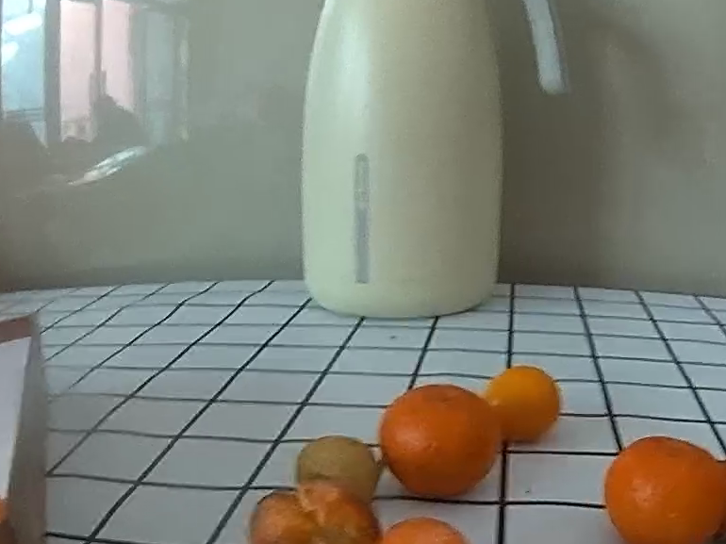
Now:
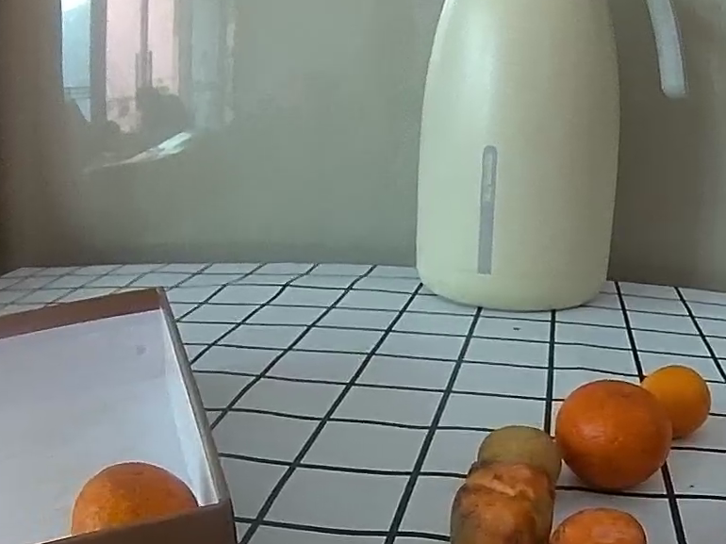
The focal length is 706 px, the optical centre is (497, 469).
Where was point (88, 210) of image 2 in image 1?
[7, 237]
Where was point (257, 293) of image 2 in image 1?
[153, 314]
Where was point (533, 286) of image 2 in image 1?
[412, 293]
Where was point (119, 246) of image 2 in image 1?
[37, 271]
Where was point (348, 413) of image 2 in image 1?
[203, 430]
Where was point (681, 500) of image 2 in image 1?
[511, 506]
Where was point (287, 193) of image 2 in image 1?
[191, 212]
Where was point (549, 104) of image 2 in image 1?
[421, 108]
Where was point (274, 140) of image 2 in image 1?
[177, 160]
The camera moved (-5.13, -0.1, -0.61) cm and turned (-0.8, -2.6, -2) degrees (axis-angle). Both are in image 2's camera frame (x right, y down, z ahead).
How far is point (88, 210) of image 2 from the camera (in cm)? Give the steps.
Same point in image 1: (7, 237)
Lens distortion: too large to triangulate
Depth by eye ≈ 56.6 cm
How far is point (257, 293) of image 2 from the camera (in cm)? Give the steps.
Same point in image 1: (153, 314)
Lens distortion: too large to triangulate
Depth by eye ≈ 46.3 cm
